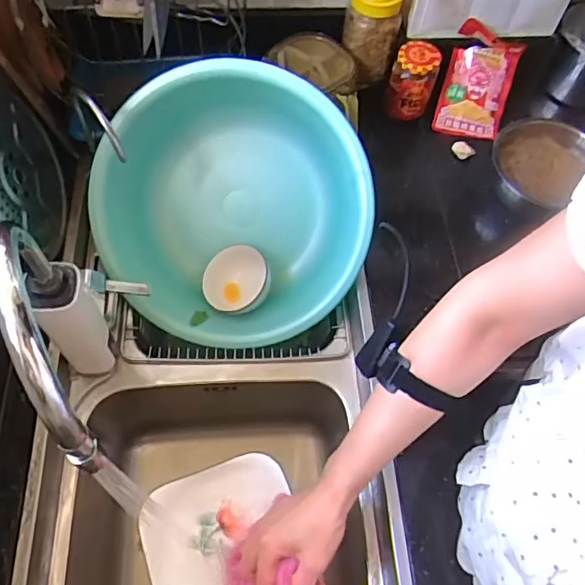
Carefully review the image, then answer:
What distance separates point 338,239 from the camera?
0.750 m

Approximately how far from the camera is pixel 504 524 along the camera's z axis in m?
0.437

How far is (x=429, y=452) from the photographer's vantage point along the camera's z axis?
2.071ft

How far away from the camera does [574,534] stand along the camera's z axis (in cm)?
36.5

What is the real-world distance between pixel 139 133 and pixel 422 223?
43.1 cm

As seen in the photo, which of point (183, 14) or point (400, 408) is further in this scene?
point (183, 14)

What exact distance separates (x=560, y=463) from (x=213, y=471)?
0.378 meters

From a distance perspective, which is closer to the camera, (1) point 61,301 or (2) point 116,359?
(1) point 61,301

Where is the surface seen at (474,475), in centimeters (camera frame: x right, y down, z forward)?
(18.9, 19.1, 55.1)

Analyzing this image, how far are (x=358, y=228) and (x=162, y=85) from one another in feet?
1.038

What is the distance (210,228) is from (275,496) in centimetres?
43.7

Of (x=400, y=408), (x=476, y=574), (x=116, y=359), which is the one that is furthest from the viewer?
(x=116, y=359)

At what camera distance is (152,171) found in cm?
78.0

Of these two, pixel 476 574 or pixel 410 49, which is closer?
pixel 476 574

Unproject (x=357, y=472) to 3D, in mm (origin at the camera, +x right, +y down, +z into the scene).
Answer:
(64, 176, 518)

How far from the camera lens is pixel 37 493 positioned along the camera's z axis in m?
0.606

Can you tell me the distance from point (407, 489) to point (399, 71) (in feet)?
2.003

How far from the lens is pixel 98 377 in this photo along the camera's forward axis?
69.7 cm

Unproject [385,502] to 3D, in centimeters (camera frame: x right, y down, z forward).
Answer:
(11.2, 25.4, 64.1)

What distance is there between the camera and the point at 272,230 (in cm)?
89.6

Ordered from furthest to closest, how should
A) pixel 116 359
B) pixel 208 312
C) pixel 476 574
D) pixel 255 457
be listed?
pixel 208 312 → pixel 116 359 → pixel 255 457 → pixel 476 574

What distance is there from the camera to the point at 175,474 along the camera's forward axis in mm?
806

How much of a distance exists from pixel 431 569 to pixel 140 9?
2.462 ft
